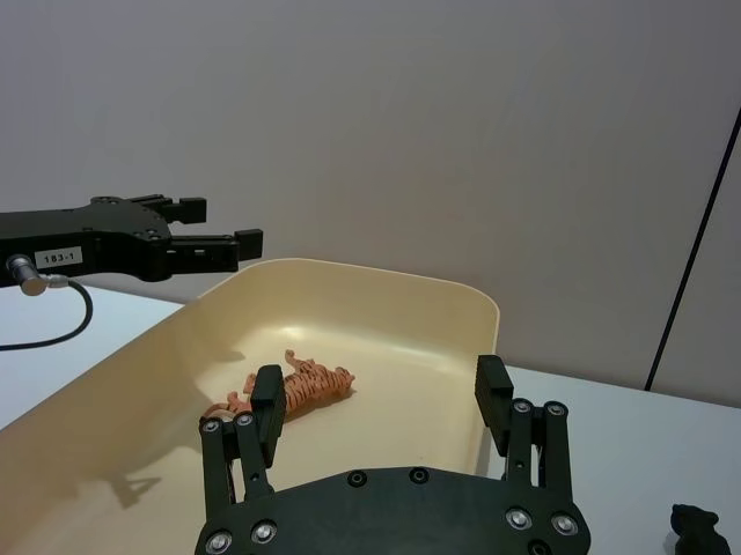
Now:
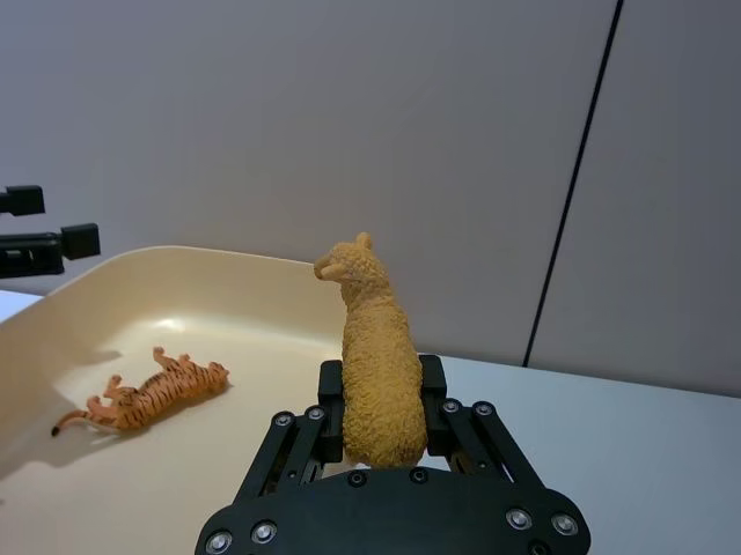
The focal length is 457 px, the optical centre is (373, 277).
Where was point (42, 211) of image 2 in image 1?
[204, 220]
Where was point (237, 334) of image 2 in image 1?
[353, 344]
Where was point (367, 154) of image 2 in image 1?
[495, 170]
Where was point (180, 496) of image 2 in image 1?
hidden
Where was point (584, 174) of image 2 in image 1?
[725, 188]
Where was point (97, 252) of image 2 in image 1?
[259, 255]
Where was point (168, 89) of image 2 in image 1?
[310, 112]
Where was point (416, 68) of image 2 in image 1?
[551, 87]
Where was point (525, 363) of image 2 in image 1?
[647, 387]
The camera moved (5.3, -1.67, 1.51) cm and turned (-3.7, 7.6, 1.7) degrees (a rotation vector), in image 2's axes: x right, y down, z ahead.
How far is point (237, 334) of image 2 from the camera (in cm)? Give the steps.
Same point in image 1: (353, 344)
Lens distortion: small
Without the rotation = (353, 344) rotated by (3.7, -7.6, -1.7) degrees = (294, 316)
Disparity in x = 294 - 237 = 57 px
Pixels from centre = 294 - 373 = -79 px
Depth = (focal length * move right - pixels from centre * move ahead) / disparity = (457 * 5.3 - (-79) * 1.51) / 57 = (2422.1 - (-119.29)) / 57 = 2541.39 / 57 = 44.6 cm
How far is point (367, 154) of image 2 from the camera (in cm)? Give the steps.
Same point in image 1: (495, 170)
Lens distortion: small
Without the rotation = (495, 170) rotated by (3.7, -7.6, -1.7) degrees = (430, 139)
Disparity in x = 430 - 367 = 63 px
Pixels from centre = 430 - 373 = 57 px
Depth = (focal length * move right - pixels from centre * move ahead) / disparity = (457 * 5.3 - 57 * 1.51) / 63 = (2422.1 - 86.07) / 63 = 2336.03 / 63 = 37.1 cm
